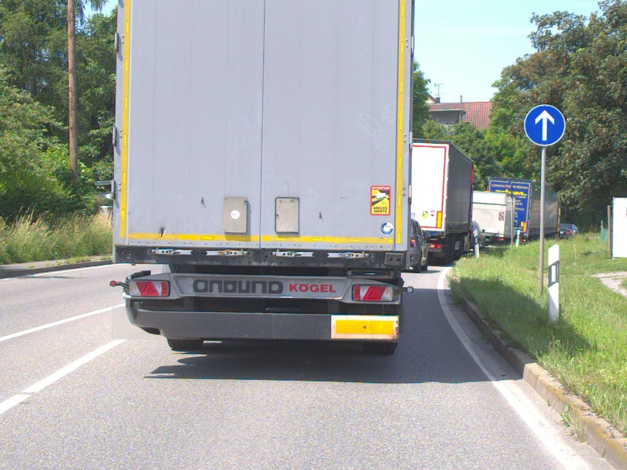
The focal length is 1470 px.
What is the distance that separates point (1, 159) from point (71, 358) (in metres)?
24.6

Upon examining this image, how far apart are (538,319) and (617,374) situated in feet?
16.3

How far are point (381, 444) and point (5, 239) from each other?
24924 millimetres

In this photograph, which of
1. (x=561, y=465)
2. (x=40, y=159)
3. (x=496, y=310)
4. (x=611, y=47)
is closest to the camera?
(x=561, y=465)

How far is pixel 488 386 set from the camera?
503 inches

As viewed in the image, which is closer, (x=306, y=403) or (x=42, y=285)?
(x=306, y=403)

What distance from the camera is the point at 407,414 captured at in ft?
36.0

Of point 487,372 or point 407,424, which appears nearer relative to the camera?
point 407,424

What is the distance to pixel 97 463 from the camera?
8739mm

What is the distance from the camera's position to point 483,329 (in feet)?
62.4

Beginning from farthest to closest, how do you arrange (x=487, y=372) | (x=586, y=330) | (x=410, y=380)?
(x=586, y=330)
(x=487, y=372)
(x=410, y=380)

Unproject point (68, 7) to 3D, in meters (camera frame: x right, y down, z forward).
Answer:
(-8.90, -8.23, 53.55)

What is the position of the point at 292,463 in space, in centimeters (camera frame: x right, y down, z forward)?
(-12, 134, 874)

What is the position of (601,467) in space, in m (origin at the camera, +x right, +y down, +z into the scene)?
(1.71, 1.37, 8.76)

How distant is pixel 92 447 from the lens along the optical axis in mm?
9337

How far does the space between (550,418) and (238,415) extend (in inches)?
90.6

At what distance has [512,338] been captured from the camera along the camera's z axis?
51.8ft

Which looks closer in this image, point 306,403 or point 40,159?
point 306,403

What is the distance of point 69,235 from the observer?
37.6 meters

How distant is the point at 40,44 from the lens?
54.1 meters

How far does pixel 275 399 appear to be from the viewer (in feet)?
38.3

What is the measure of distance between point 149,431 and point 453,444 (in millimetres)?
2019

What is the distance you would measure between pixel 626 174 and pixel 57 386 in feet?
118
